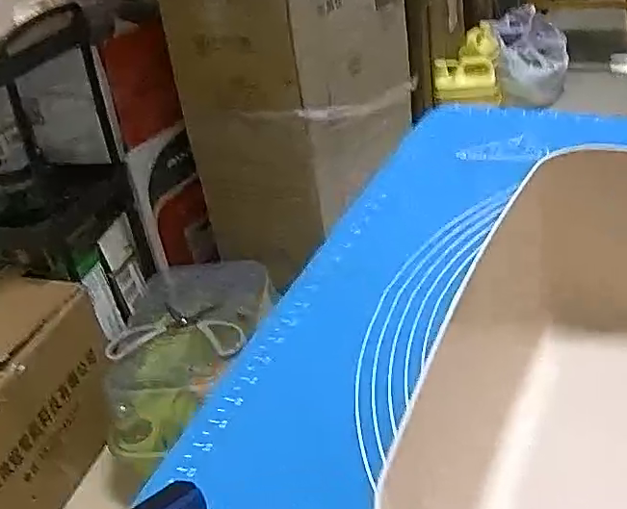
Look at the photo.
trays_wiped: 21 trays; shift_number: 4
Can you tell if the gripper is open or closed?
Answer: No, too little is visible
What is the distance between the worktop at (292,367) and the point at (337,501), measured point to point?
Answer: About 4.6 inches.
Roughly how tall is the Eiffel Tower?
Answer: About 330 metres
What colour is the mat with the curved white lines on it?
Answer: The mat is bright blue.
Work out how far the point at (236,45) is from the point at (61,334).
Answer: The distance is about 19.6 inches.
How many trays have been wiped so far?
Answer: 21 trays
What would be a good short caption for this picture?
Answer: Work surface in a cluttered storage room
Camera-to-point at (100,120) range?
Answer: Looks like 44.2 inches.
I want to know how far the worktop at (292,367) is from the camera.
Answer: Roughly 18.1 inches from the viewpoint.
